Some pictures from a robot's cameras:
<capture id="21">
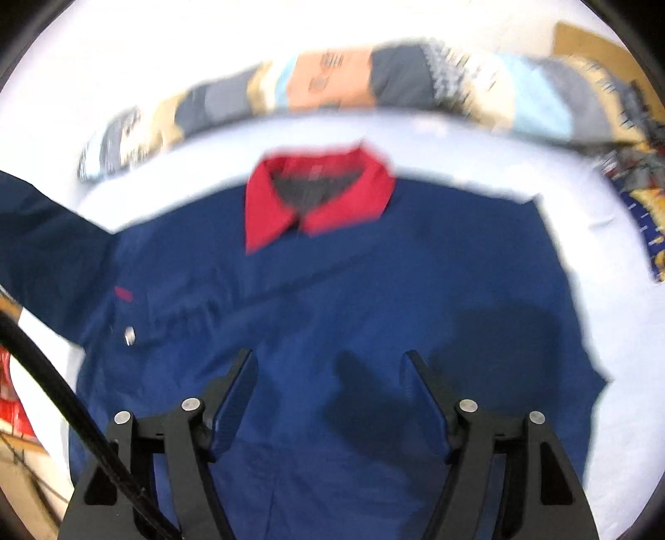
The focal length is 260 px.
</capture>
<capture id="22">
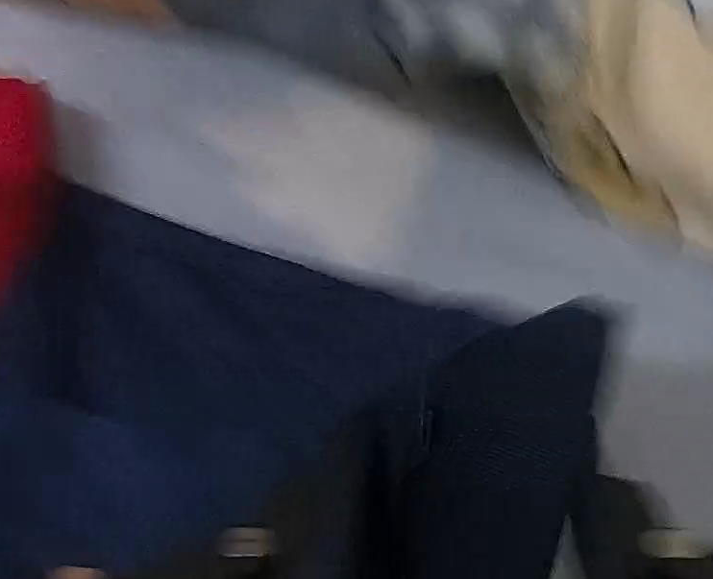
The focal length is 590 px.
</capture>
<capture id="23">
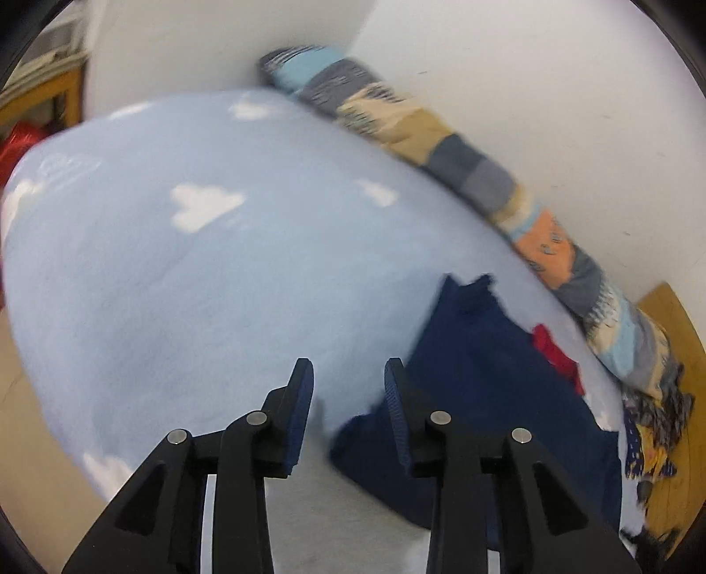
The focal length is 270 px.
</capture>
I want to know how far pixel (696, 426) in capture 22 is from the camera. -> 16.8 centimetres
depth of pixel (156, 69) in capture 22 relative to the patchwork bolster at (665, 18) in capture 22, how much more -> 6.9 centimetres
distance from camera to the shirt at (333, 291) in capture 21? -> 20.9 centimetres
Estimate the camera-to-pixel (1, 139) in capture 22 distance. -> 18.7 centimetres
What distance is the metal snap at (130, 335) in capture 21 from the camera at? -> 22.4 centimetres
